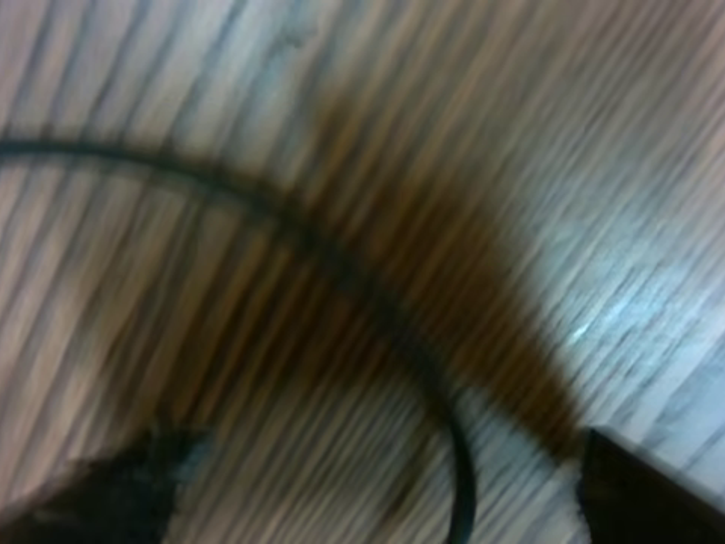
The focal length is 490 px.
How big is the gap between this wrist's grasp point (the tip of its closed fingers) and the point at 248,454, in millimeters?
28

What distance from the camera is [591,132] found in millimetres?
77

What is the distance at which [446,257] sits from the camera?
3.36 inches

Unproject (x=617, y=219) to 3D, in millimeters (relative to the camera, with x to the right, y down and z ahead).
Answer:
(44, -9, 82)

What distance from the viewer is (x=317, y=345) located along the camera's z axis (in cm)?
9.2

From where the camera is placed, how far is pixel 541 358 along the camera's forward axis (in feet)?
0.299

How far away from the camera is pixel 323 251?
3.38 inches

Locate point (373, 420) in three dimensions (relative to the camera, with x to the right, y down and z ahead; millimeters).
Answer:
(2, 29, 97)

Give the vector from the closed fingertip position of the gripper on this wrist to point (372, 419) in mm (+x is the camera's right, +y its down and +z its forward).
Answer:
(-3, -5, 2)

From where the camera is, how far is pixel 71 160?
0.271 ft

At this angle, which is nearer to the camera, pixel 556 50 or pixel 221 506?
pixel 556 50

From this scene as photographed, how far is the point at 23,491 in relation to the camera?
10.6 centimetres

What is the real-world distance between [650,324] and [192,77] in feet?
0.295

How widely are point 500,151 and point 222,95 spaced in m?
0.045

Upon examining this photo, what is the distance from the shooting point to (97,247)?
0.087 metres

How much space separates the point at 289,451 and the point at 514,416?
0.046 meters

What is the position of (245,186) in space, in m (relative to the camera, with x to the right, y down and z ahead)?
(-0.019, -0.014, 0.083)

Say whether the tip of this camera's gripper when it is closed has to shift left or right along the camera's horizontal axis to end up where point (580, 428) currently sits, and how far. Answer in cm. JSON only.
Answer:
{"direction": "right", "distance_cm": 3.9}

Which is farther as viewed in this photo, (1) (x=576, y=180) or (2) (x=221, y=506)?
(2) (x=221, y=506)

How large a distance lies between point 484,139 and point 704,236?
0.043 m

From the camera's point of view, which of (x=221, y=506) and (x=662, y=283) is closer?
(x=662, y=283)

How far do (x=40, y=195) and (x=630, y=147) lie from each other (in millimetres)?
99

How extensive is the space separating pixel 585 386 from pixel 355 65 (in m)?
0.072

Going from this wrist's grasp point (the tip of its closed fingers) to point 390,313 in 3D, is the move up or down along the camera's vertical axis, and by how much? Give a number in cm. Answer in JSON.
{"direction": "up", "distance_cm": 2.7}

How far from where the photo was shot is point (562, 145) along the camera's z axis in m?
0.078
